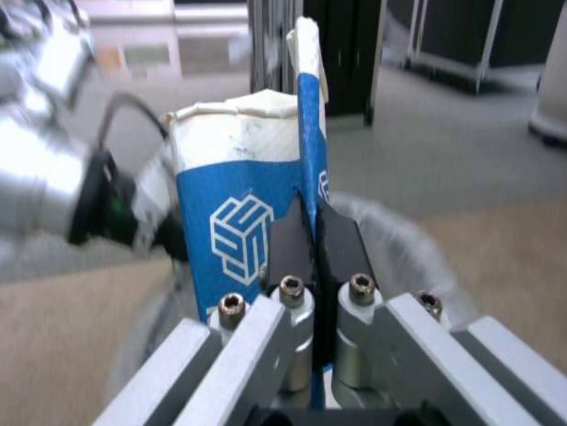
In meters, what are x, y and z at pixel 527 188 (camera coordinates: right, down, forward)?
(0.908, -0.067, 1.088)

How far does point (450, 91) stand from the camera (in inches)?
82.49

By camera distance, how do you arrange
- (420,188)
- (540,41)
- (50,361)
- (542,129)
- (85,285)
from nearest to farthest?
(50,361)
(85,285)
(420,188)
(542,129)
(540,41)

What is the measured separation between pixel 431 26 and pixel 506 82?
2.162 feet

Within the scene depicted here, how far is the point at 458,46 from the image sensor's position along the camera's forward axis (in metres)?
2.21

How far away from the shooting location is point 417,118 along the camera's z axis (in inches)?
67.64

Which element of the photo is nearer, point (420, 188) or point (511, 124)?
point (420, 188)

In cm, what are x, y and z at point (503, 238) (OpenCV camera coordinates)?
(66.7, 5.7, 88.4)

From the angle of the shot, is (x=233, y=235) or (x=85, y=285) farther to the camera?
(x=85, y=285)

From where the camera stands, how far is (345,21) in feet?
4.87

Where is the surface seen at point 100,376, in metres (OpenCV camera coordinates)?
(-0.392, 0.262, 0.615)

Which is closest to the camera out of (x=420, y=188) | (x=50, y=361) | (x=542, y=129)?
(x=50, y=361)

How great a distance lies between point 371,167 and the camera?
1274 millimetres

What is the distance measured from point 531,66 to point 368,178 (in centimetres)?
195.6

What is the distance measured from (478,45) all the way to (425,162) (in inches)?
50.48

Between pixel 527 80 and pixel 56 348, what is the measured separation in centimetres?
305.3

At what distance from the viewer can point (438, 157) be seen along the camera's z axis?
1.32 metres

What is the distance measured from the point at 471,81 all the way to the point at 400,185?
1535 millimetres

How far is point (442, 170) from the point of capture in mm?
1222

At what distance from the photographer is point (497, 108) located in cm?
177.8

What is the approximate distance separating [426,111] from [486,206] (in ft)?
2.97

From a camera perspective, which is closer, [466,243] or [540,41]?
[466,243]

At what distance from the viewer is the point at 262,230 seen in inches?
6.10
